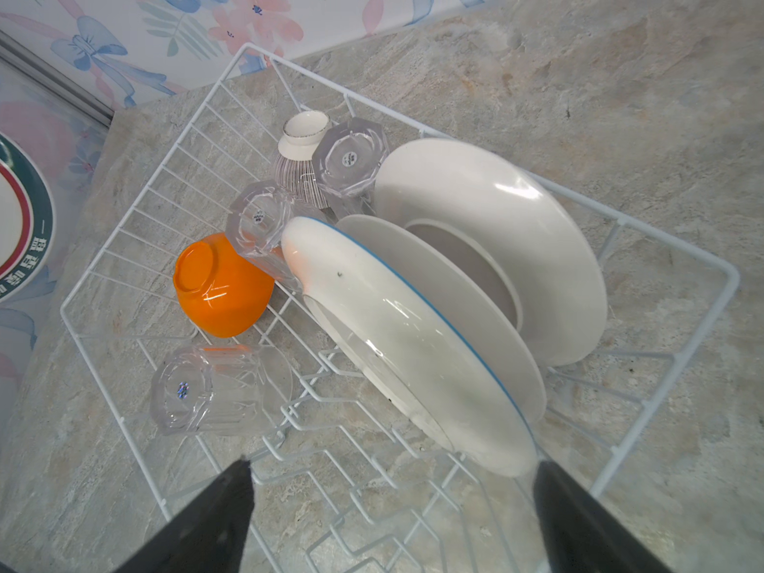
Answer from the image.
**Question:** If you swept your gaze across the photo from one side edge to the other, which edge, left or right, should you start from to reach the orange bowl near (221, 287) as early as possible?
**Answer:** Left.

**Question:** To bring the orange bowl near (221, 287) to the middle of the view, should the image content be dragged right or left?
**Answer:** Right.

